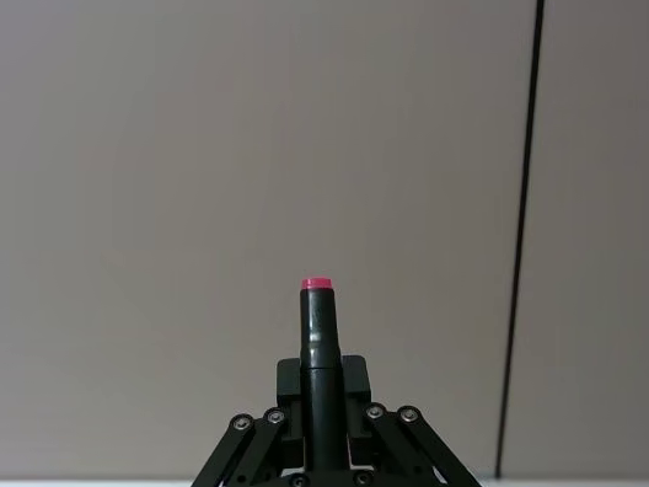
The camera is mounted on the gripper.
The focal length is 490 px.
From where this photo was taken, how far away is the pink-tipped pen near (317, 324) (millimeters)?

168 millimeters

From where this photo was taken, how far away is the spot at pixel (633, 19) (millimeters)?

233 millimeters

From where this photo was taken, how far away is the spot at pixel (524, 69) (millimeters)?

249 millimeters

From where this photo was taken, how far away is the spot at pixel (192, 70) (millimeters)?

257 millimeters

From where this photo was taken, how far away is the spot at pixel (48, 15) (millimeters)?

247 millimeters

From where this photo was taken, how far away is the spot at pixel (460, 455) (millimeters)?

389 millimeters

